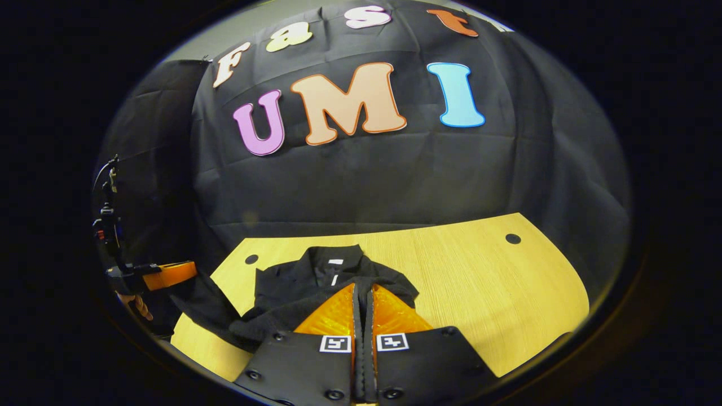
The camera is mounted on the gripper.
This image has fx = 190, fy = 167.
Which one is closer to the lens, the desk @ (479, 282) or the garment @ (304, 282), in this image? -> the desk
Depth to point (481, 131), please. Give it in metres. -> 0.442 m
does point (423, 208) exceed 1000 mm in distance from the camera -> no
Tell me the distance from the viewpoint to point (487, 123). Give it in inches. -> 16.6 in
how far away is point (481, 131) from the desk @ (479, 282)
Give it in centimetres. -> 52.4 cm
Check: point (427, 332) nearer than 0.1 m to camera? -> yes
